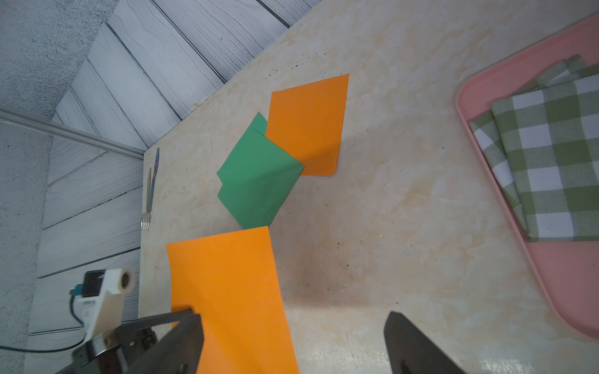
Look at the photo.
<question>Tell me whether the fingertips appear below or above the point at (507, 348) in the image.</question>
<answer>above</answer>
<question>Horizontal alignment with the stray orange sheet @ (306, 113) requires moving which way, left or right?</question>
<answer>right</answer>
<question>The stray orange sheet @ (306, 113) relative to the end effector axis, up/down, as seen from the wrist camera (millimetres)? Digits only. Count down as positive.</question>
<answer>-36</answer>
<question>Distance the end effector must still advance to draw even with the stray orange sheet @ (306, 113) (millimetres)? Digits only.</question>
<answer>400</answer>
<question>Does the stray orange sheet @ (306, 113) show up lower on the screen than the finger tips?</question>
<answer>no</answer>
